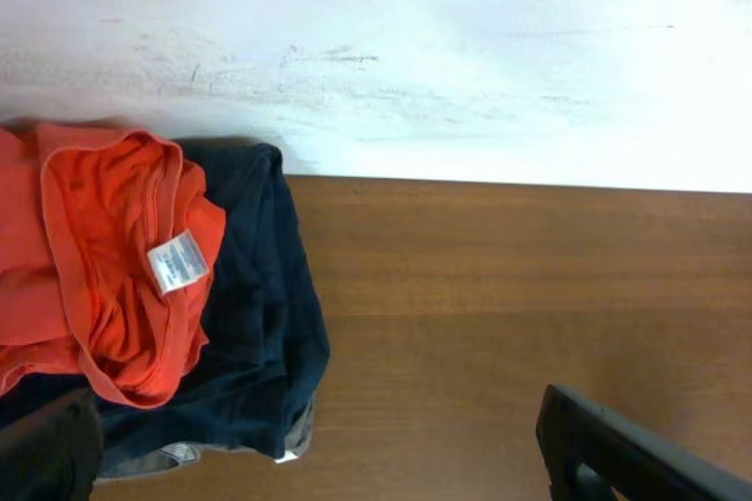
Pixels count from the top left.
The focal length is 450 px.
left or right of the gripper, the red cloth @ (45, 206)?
Left.
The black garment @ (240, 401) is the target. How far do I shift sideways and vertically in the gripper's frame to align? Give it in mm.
Left 58 millimetres, then down 163 millimetres.
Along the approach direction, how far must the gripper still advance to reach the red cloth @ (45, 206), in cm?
20.8 centimetres.
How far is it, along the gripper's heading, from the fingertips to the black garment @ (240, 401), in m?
0.169 metres.
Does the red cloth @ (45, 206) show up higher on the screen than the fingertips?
Yes.
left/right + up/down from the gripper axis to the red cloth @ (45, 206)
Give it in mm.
Left 183 millimetres, then down 32 millimetres.
